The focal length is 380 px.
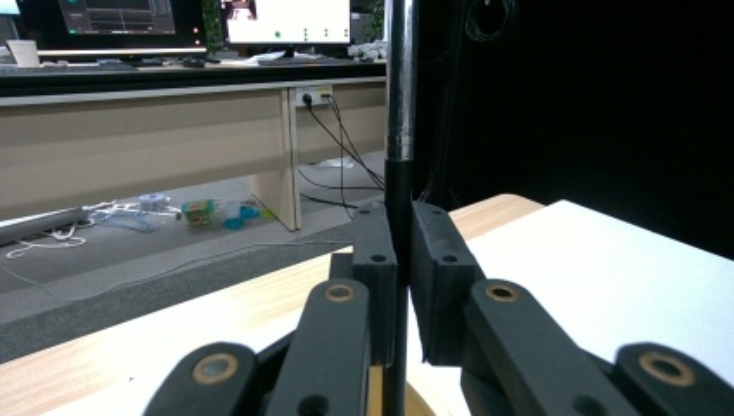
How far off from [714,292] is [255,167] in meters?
1.484

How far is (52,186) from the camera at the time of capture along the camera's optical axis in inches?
47.95

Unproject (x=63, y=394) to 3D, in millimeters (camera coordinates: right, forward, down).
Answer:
(-235, 289, 145)

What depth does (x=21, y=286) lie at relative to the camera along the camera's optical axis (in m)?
1.398

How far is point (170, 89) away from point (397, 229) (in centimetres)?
95.3

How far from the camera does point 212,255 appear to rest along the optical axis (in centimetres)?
163.3

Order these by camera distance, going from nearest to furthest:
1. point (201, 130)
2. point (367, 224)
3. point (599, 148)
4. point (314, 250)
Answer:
point (367, 224)
point (599, 148)
point (201, 130)
point (314, 250)

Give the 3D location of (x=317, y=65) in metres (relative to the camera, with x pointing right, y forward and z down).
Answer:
(-0.144, 1.141, -0.433)

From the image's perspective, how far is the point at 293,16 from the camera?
170.0 centimetres

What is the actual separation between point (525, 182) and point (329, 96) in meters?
0.874

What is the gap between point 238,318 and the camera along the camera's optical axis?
366 millimetres

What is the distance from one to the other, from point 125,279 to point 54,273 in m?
0.300

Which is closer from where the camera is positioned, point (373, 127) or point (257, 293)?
point (257, 293)

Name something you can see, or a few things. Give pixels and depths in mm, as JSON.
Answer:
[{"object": "pen", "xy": [399, 104], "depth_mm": 101}]

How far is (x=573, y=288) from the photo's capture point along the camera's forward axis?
388 millimetres

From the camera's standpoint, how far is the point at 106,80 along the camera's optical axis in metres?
0.798

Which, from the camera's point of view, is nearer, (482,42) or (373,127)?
(482,42)

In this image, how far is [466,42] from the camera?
4.193ft
